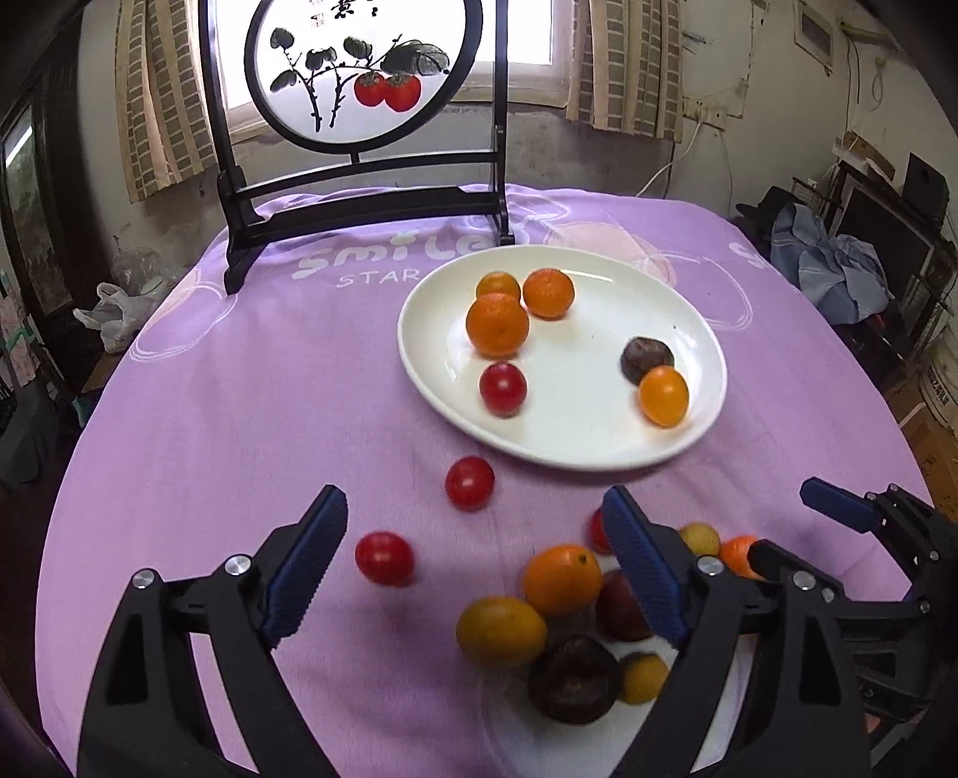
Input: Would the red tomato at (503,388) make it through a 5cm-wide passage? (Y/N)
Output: Y.
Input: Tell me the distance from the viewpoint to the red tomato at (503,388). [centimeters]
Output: About 22.3cm.
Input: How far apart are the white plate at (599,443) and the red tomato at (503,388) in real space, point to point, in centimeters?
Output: About 7.1cm.
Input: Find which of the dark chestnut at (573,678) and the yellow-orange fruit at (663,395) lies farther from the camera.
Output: The yellow-orange fruit.
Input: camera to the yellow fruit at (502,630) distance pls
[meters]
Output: About 0.132m.
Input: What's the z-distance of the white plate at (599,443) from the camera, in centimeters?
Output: About 22.3cm.
